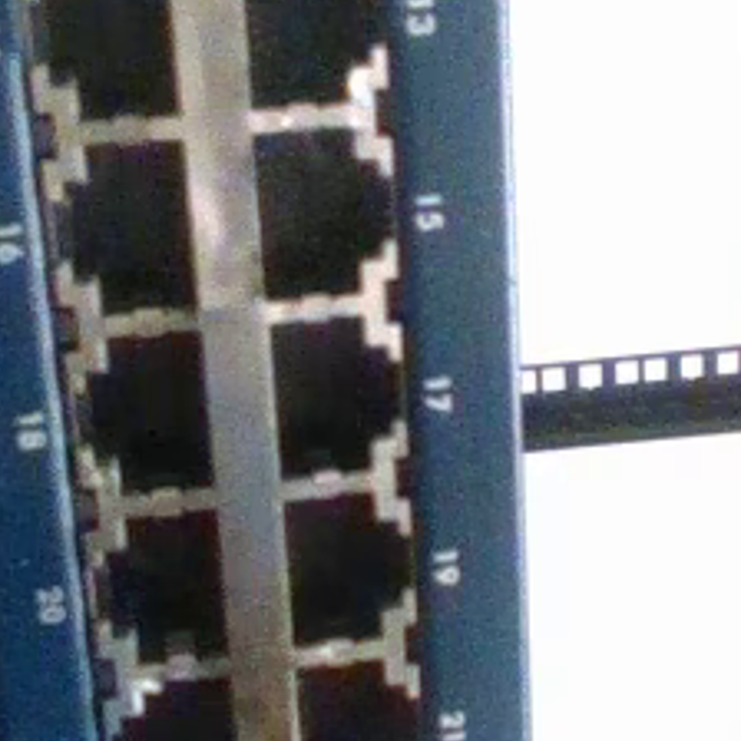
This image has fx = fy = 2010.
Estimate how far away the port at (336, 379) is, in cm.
15.9
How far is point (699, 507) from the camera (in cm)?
251.7
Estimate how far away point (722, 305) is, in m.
2.060
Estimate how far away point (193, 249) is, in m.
0.149
